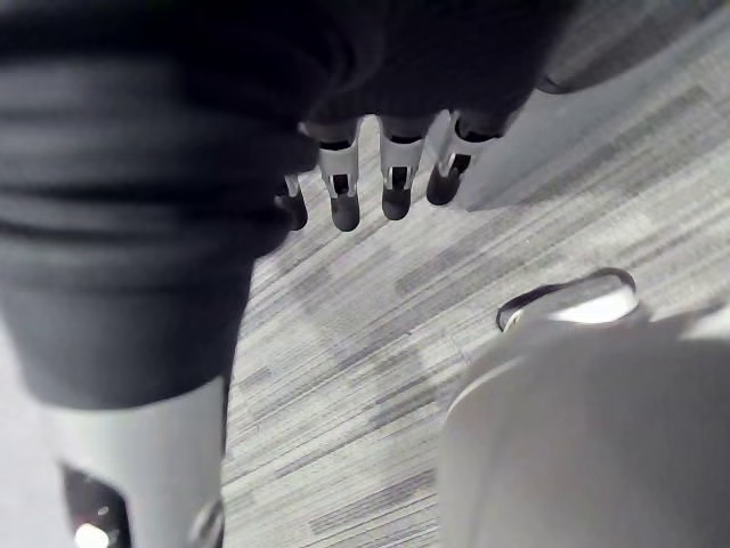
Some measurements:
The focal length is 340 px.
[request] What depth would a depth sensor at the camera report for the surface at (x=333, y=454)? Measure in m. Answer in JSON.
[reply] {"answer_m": 0.735}
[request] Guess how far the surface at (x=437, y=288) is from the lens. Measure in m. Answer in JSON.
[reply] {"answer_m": 0.644}
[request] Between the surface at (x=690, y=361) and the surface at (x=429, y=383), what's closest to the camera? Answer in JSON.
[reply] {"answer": "surface at (x=690, y=361)"}
